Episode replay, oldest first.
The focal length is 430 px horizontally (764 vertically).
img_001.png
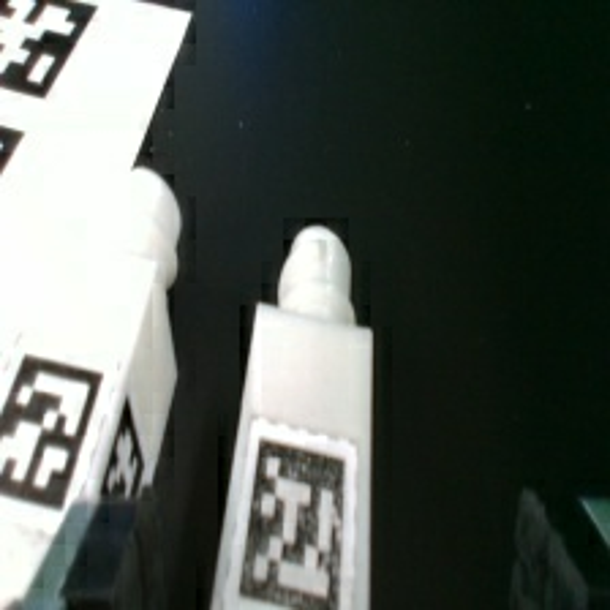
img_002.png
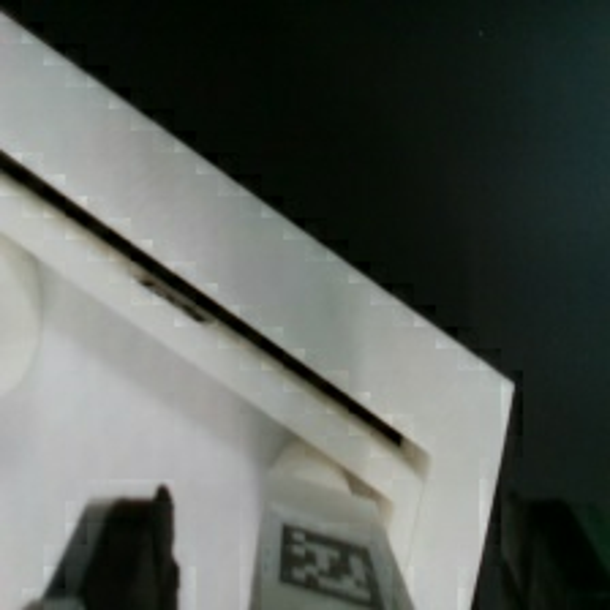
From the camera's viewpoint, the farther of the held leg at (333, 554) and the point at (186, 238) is the point at (186, 238).
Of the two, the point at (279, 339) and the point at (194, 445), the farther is the point at (194, 445).
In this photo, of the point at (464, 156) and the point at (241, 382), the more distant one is the point at (464, 156).
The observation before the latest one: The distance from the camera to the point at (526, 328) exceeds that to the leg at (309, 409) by 5.4 cm.
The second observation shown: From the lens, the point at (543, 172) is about 15.6 cm away.
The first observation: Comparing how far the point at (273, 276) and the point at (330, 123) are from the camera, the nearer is the point at (273, 276).
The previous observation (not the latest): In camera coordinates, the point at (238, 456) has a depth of 9.4 cm.
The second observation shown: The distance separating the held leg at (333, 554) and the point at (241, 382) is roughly 4.3 cm.
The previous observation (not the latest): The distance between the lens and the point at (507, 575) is 11.8 cm.
